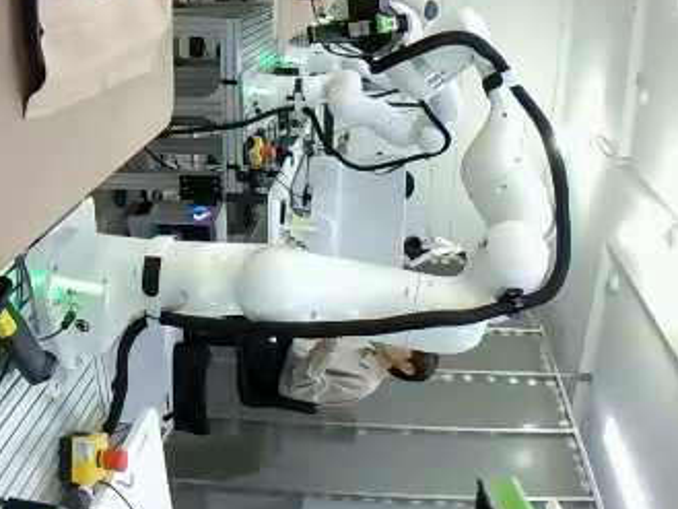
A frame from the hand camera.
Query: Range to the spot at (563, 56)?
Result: 475.0 cm.
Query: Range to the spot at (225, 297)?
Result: 103.3 cm.
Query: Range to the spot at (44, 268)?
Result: 101.2 cm.
